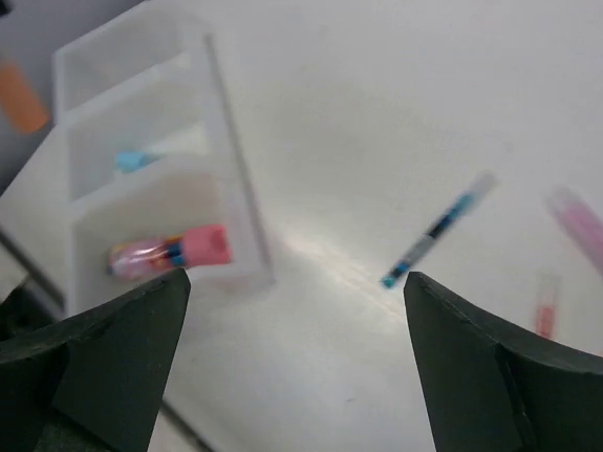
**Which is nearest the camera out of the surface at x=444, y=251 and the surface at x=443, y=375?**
the surface at x=443, y=375

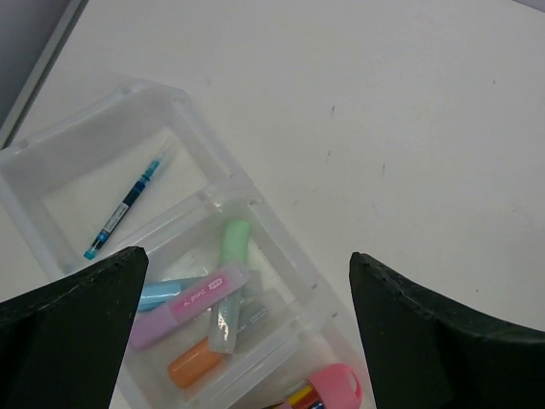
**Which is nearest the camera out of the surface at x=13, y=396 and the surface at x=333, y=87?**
the surface at x=13, y=396

